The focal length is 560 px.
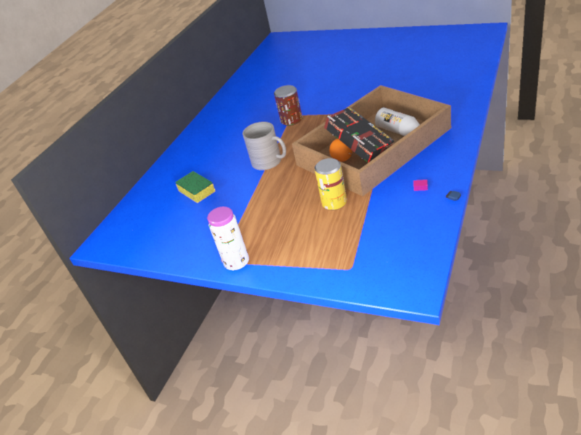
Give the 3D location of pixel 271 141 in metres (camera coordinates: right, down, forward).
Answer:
(-0.053, -0.217, 1.614)

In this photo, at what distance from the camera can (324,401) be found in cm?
181.4

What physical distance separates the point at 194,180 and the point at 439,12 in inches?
47.83

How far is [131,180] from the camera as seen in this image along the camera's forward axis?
5.639 feet

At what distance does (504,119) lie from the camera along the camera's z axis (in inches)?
92.78

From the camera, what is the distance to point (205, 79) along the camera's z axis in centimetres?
204.4

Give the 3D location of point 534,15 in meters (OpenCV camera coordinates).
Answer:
(1.062, -0.881, 2.455)

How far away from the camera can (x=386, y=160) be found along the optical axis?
58.35 inches

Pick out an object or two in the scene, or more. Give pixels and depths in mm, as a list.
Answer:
- can (288, 105): 1773 mm
- mug (263, 146): 1607 mm
- box (358, 133): 1535 mm

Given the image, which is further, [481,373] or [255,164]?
[481,373]

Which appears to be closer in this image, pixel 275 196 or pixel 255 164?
pixel 275 196

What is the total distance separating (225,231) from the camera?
1.269 meters

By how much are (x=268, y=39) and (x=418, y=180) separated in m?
1.254

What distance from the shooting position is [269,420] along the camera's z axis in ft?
5.903

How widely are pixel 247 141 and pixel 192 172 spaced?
7.54 inches

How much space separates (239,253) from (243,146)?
1.845 ft

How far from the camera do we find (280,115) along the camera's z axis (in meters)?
1.811
